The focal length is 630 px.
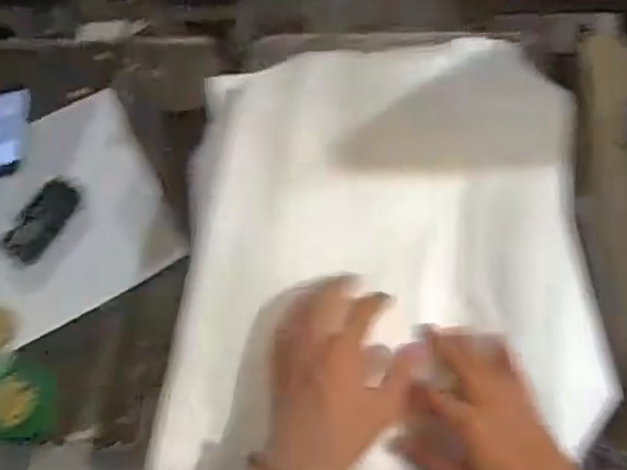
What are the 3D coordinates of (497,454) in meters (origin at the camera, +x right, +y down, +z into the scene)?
(0.126, 0.150, 0.428)

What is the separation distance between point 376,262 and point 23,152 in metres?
0.507

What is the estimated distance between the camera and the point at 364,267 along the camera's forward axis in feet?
1.893

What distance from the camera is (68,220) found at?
0.761 metres

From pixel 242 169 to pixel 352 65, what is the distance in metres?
0.153

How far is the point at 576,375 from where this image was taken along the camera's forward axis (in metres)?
0.529

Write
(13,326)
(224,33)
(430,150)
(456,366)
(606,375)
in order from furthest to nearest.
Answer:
(224,33), (13,326), (430,150), (606,375), (456,366)

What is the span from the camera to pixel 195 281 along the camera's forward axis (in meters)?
0.565

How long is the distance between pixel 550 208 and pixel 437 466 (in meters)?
0.249

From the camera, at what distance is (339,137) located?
61.2 cm

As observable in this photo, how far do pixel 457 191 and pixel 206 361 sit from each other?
27.4 centimetres

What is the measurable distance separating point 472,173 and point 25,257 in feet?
1.677

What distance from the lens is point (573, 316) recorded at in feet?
1.777

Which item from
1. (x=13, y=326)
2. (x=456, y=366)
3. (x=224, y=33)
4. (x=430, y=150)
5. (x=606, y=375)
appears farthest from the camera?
(x=224, y=33)

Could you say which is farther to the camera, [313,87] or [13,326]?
[13,326]

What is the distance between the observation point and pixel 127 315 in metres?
0.732

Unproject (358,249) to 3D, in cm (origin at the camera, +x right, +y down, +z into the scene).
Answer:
(4.2, 1.4, 58.4)

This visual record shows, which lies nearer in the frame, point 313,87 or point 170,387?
point 170,387

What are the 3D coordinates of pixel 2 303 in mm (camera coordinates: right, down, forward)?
(-347, 76, 720)

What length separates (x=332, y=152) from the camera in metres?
0.609

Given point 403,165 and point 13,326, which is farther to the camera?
point 13,326

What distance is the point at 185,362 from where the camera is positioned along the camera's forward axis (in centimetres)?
53.8

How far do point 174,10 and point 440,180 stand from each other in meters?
0.512
